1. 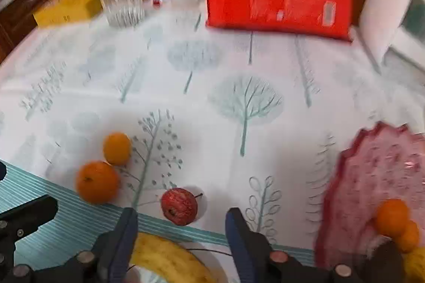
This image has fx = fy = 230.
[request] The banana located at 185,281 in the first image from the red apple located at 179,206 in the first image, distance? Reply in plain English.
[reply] As the crow flies, the banana located at 185,281 in the first image to the red apple located at 179,206 in the first image is 65 mm.
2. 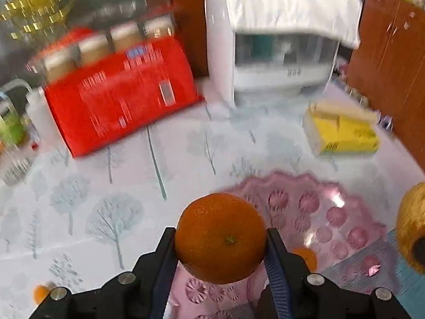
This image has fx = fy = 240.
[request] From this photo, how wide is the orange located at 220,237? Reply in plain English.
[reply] The real width of the orange located at 220,237 is roughly 41 mm.
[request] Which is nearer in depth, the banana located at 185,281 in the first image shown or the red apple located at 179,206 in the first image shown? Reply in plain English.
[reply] When the banana located at 185,281 in the first image shown and the red apple located at 179,206 in the first image shown are compared by distance to the camera, the closer is the banana.
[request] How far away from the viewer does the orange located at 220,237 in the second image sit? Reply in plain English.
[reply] The orange located at 220,237 in the second image is at a depth of 96 mm.
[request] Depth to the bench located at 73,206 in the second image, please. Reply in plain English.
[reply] Along the camera's viewing axis, the bench located at 73,206 in the second image is 346 mm out.
